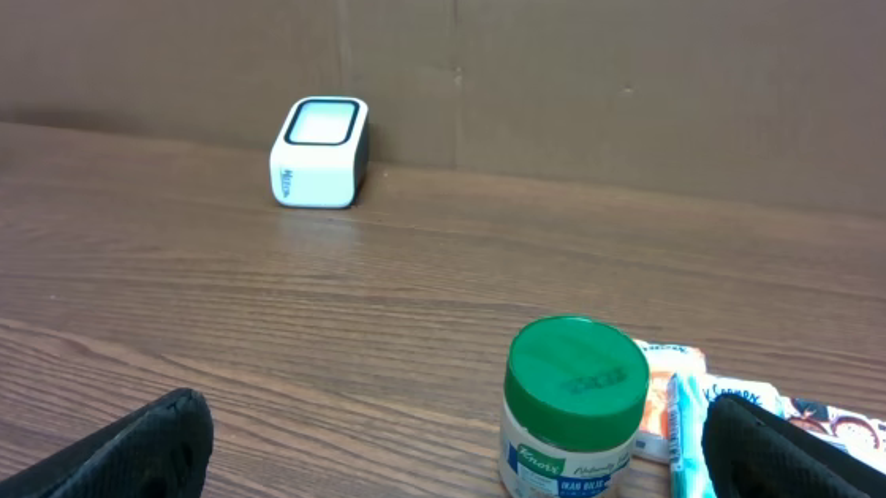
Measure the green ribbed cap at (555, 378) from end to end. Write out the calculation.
Physical size ≈ 6.0 cm
Opposite edges: (507, 369), (645, 397)
Size in pixels = √((645 − 507)² + (397 − 369)²) = 141 px
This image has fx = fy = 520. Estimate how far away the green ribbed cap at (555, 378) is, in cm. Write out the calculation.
Distance = focal length × physical size / size in pixels = 520 × 6.0 / 141 = 22.1 cm
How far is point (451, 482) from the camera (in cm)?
27.3
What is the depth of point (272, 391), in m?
0.327
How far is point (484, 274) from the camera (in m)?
0.446
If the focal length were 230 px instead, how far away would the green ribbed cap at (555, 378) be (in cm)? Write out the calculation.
Distance = focal length × physical size / size in pixels = 230 × 6.0 / 141 = 9.8 cm
